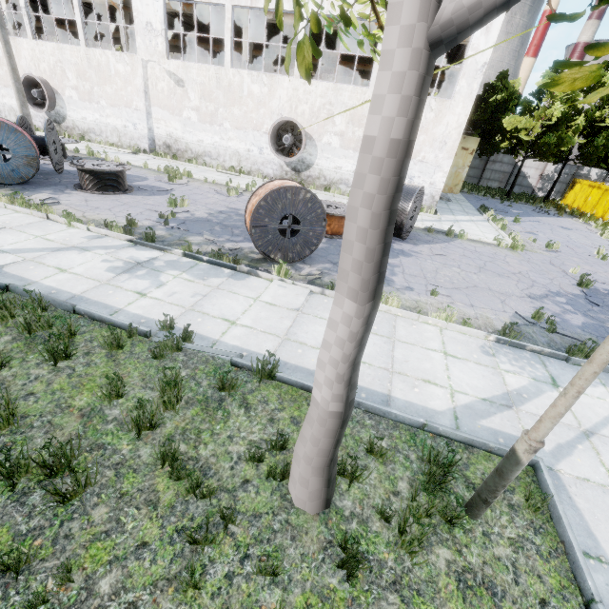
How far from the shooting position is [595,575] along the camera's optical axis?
3061 mm

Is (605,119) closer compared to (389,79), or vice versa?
(389,79)

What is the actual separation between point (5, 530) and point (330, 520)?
2955 mm

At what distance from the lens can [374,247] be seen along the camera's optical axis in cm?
173

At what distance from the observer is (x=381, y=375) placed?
514 cm

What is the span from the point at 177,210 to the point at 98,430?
30.2 ft

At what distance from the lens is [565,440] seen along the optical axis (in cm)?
452

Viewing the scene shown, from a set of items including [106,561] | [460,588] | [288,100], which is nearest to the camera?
[106,561]

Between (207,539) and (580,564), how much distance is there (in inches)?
143

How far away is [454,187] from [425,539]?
2525cm

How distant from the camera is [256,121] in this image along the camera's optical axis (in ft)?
58.4

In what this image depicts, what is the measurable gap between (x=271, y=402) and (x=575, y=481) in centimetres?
409

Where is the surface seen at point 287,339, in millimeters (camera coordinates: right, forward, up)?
(-307, 5617, -641)

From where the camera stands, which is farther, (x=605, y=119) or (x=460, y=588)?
(x=605, y=119)

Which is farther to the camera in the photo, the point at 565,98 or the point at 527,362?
the point at 565,98

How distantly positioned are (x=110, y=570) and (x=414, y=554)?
2.75m

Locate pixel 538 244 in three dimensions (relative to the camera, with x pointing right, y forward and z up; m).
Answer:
(11.54, 15.05, 2.99)

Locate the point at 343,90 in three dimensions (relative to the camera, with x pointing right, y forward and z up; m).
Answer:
(2.01, 15.91, 11.16)

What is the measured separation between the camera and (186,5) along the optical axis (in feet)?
61.1

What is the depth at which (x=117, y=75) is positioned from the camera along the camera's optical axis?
18.9m

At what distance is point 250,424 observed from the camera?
396 centimetres

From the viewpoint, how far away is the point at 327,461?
2914mm

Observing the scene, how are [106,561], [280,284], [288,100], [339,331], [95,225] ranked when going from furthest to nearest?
[288,100] > [95,225] > [280,284] > [106,561] > [339,331]
